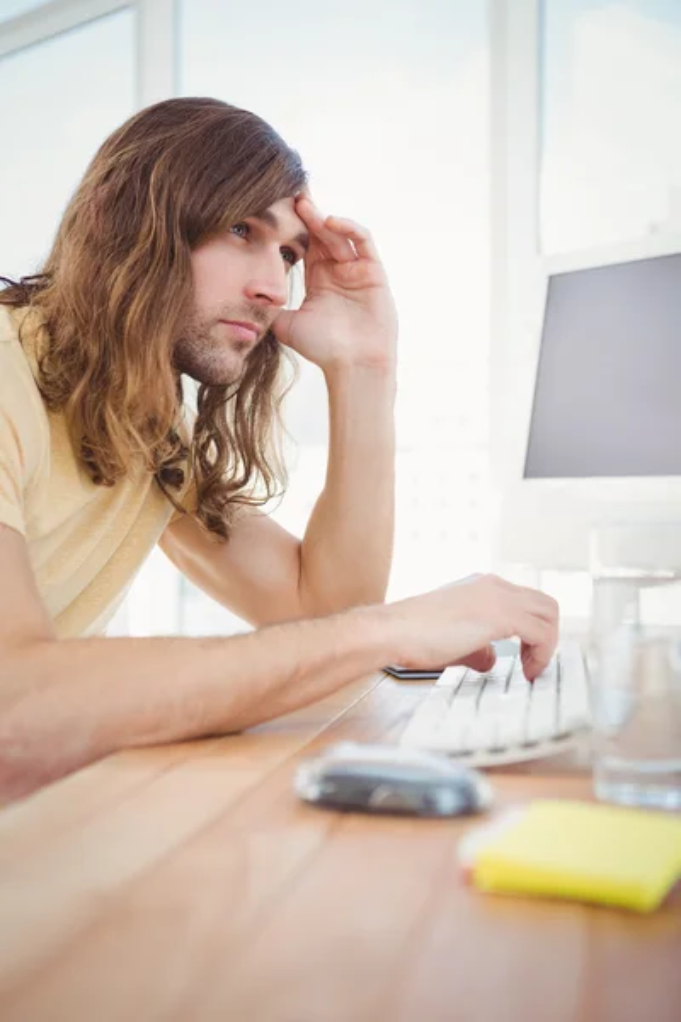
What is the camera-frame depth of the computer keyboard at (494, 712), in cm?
75.8
